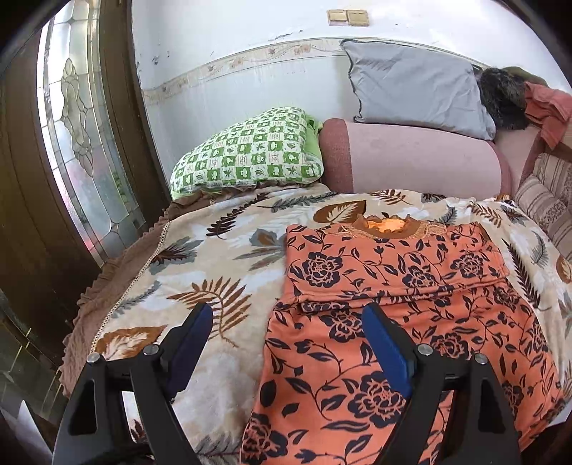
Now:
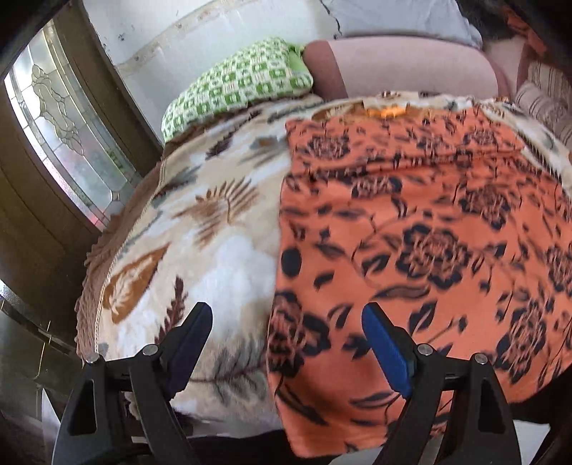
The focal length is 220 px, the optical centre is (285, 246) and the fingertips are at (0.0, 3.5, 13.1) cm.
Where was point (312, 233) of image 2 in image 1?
[288, 369]
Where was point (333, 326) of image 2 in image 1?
[291, 442]
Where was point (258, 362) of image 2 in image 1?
[233, 451]
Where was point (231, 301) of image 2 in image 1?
[216, 406]
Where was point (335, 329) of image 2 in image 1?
[291, 444]
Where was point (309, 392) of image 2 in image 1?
out of view
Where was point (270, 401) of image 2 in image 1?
out of view
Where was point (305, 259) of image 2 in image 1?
[278, 391]
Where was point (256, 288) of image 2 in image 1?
[237, 404]
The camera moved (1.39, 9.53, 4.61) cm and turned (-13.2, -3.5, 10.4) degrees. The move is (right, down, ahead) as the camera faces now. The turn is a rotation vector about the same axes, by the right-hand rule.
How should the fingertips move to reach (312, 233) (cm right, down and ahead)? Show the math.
Same point in image 1: (288, 369)
Lens distortion: too large to triangulate
Depth by eye ≈ 20.9 cm
Right of the camera = (x - centre x) × depth / focal length = (312 - 285) × 20.9 / 220 = 2.6 cm
Down from the camera = (y - centre y) × depth / focal length = (233 - 246) × 20.9 / 220 = -1.2 cm
Offset = (right, down, depth) - fingertips = (2.6, -1.2, 20.9) - (0.0, 3.5, 13.1) = (2.6, -4.7, 7.8) cm
Would the fingertips close on that exact spot? no
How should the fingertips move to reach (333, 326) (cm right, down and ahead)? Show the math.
Same point in image 1: (291, 442)
Lens distortion: too large to triangulate
Depth by eye ≈ 15.1 cm
Right of the camera ≈ 3.6 cm
Down from the camera ≈ 5.9 cm
Offset = (right, down, depth) - fingertips = (3.6, 5.9, 15.1) - (0.0, 3.5, 13.1) = (3.6, 2.4, 2.0) cm
Would the fingertips close on that exact spot? no
